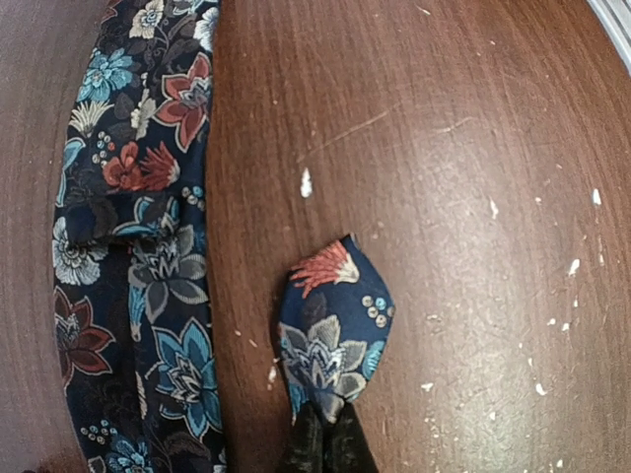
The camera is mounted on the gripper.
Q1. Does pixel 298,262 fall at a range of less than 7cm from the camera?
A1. Nope

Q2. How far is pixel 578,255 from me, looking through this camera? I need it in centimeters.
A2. The image puts pixel 578,255 at a depth of 10.1cm.

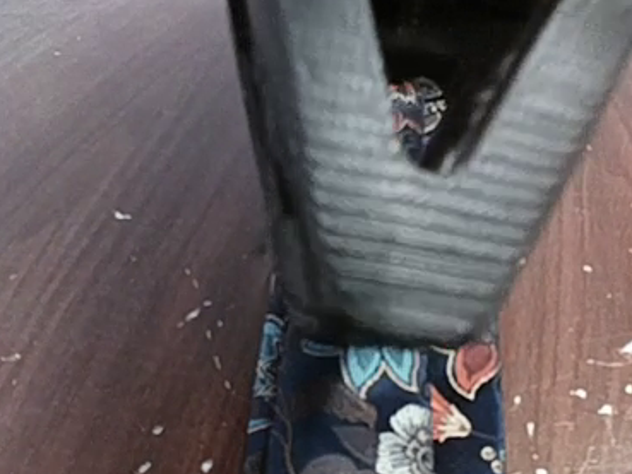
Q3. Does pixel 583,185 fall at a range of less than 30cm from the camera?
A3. Yep

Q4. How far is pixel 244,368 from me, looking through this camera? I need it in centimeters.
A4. The image puts pixel 244,368 at a depth of 13.5cm.

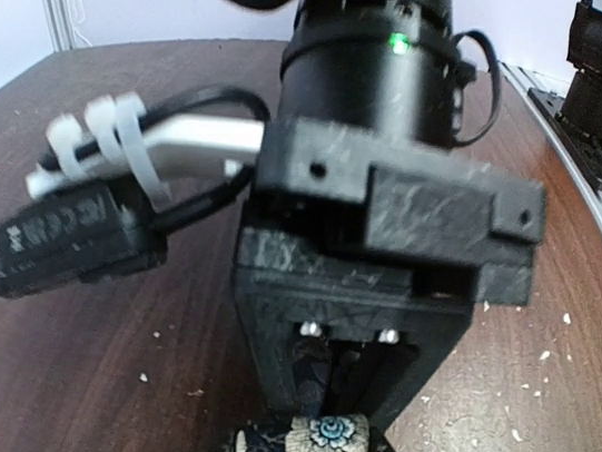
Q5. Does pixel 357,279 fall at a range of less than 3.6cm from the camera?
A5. Nope

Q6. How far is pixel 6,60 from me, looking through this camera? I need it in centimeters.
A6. The image puts pixel 6,60 at a depth of 42.6cm.

